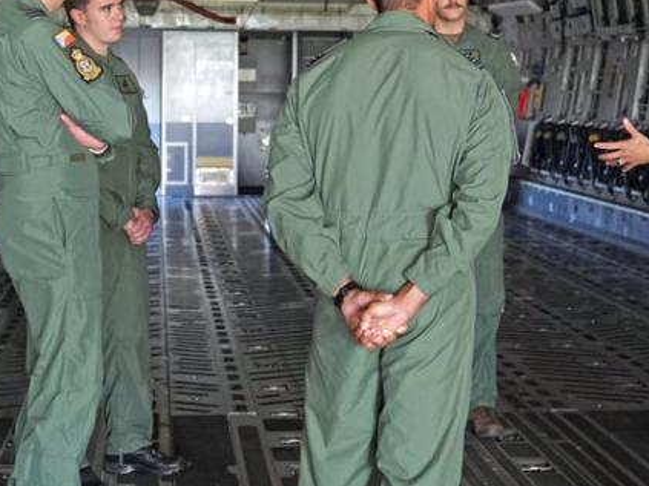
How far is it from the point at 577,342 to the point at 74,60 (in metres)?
5.18

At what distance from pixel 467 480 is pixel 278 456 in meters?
0.87

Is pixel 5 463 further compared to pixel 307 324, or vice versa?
pixel 307 324

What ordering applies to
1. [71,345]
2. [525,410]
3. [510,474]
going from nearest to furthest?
[71,345], [510,474], [525,410]

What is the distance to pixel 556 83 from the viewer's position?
57.9 feet

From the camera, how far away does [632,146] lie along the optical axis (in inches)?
164

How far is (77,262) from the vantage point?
14.7ft

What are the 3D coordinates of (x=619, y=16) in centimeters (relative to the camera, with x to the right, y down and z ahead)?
(328, -253, 1535)

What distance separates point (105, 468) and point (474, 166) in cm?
287

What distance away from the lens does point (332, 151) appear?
11.8 ft

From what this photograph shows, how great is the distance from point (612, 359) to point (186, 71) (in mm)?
11515

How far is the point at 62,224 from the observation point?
14.5ft

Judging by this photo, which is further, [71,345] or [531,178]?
[531,178]

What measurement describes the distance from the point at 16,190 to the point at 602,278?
7.97 meters

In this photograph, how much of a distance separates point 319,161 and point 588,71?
43.7ft

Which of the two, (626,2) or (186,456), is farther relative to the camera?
(626,2)

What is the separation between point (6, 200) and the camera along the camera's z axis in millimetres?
4418

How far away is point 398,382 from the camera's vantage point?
3.53m

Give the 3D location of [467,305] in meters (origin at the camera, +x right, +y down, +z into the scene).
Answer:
(0.37, 0.16, 3.58)

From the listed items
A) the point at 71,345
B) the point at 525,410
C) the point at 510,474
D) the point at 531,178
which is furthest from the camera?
the point at 531,178

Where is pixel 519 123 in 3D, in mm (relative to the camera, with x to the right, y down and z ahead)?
(2623, -1611, 18655)

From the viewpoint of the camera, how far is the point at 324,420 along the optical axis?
12.0 feet

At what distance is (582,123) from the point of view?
16138 millimetres
